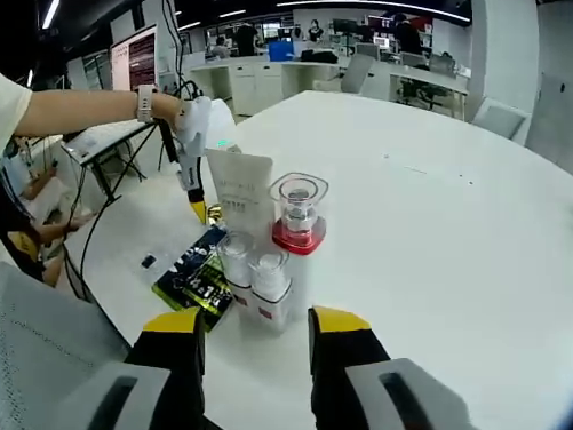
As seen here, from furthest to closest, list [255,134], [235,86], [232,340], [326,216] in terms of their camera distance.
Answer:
[235,86] > [255,134] > [326,216] > [232,340]

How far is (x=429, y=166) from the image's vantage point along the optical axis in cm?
50.6

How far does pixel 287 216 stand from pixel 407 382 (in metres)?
0.141

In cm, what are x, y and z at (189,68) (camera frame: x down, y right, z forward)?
(-215.9, -137.5, 285.3)

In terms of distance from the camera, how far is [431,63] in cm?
250.4

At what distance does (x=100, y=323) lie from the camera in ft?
0.768

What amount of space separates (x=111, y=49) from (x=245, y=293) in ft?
2.867

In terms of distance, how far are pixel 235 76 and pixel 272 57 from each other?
1.843 ft

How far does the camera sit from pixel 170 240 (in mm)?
359

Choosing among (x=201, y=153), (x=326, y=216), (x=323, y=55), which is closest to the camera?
(x=201, y=153)

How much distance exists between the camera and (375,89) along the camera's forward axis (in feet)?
6.459

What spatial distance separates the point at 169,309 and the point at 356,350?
0.267 meters

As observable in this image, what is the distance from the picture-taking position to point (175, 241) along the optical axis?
1.171 ft

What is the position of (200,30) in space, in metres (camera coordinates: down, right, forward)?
(-4.075, -1.769, 3.919)

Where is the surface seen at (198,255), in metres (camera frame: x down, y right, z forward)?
(0.061, -0.127, 0.334)

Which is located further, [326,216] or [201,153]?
[326,216]

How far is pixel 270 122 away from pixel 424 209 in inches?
21.38

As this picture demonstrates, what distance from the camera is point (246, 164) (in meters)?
0.168

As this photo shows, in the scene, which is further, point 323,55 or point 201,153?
point 323,55

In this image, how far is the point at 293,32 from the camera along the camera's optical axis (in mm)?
4272

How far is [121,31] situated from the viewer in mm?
2566

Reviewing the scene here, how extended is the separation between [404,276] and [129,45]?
83.8 centimetres

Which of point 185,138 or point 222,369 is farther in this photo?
point 185,138
